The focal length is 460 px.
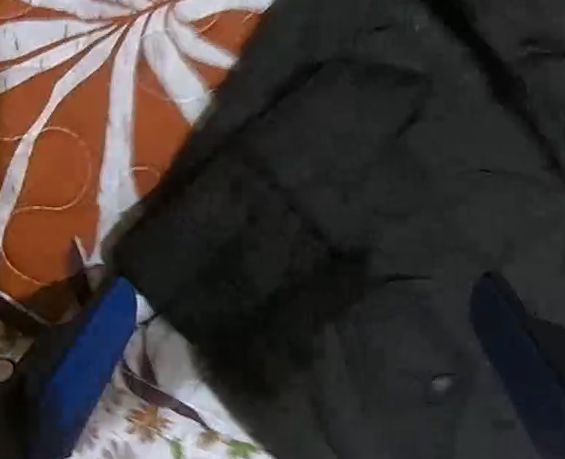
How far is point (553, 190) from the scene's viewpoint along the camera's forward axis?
0.736ft

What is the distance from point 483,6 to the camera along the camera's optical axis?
19.6 centimetres

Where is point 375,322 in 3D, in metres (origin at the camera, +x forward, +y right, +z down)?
(0.156, 0.032, 0.033)

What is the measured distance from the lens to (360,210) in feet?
0.506

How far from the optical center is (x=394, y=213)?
0.532 feet

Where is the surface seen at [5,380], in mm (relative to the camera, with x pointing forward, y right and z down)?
(72, -52, 31)

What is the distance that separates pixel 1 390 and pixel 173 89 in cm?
9.3

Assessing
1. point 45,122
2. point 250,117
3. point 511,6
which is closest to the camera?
point 45,122

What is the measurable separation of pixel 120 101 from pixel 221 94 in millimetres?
32

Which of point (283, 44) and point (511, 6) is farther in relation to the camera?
point (511, 6)

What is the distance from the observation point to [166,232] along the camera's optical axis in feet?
0.399

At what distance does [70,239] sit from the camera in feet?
0.372

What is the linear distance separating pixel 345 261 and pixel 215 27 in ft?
0.284

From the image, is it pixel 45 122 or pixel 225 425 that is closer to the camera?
pixel 45 122

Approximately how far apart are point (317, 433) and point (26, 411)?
0.102 metres

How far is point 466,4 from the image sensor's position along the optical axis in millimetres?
186

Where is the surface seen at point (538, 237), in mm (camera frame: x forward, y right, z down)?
(214, 134, 8)

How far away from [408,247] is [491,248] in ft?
0.179

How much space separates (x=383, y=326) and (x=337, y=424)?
3.9 centimetres

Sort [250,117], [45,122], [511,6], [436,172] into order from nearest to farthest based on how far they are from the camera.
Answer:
[45,122], [250,117], [436,172], [511,6]

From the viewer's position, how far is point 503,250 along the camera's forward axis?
196 mm

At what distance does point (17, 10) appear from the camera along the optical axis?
9.9 centimetres

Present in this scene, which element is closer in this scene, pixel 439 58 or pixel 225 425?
pixel 225 425
